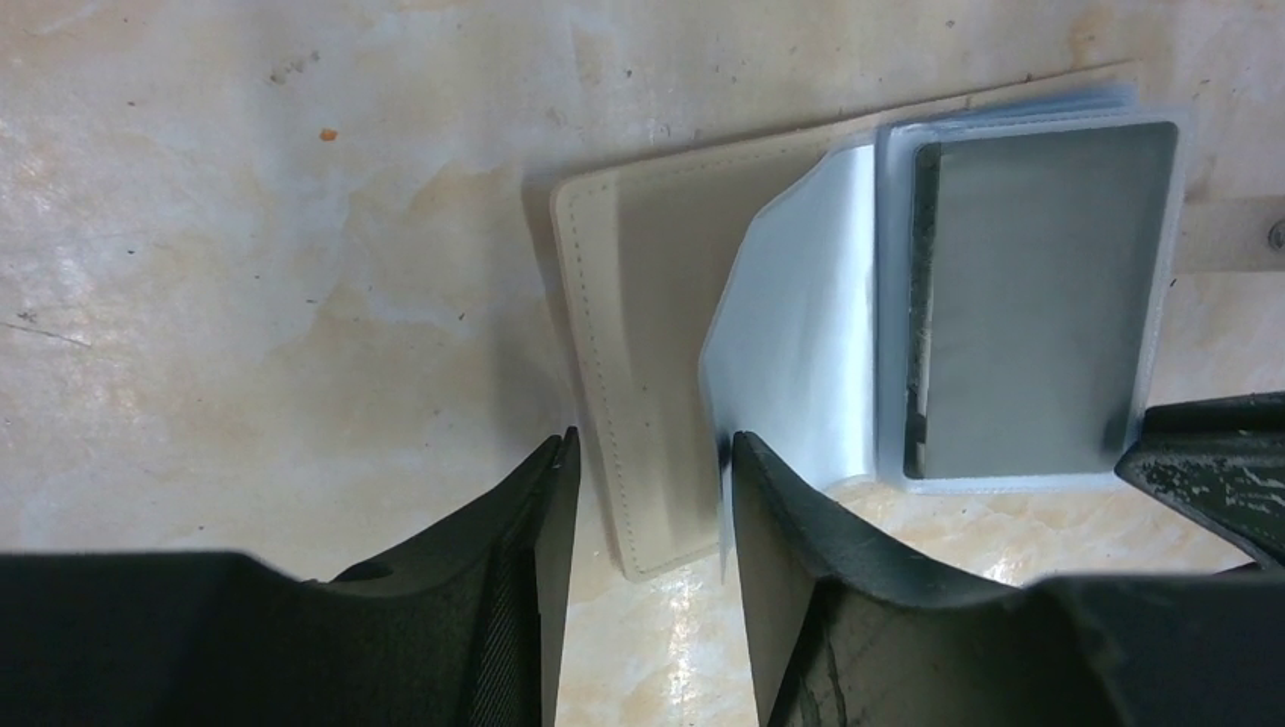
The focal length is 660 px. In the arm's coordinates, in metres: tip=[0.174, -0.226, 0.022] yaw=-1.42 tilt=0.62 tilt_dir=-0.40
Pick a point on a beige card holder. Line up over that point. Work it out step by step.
Beige card holder: at (653, 215)
Where the gripper would land: (638, 429)
Offset right in the image ≈ 0.003 m
Offset up in the image ≈ 0.051 m
Image right, in the arm's axes = (cos(yaw), sin(yaw)) = (cos(-1.42), sin(-1.42)) = (0.150, -0.989)
Image up, in the arm's axes = (-sin(yaw), cos(yaw)) = (0.989, 0.150)
Move = offset right × image right + offset up × image up = 0.003 × (0.150, -0.989) + 0.051 × (0.989, 0.150) = (0.051, 0.005) m
Goal = tip + move = (0.174, -0.226) + (0.051, 0.005) = (0.225, -0.221) m
Distance to move = √(0.051² + 0.005²) = 0.051 m
Lined up already (within 0.02 m)? 0.051 ≥ 0.02, so no
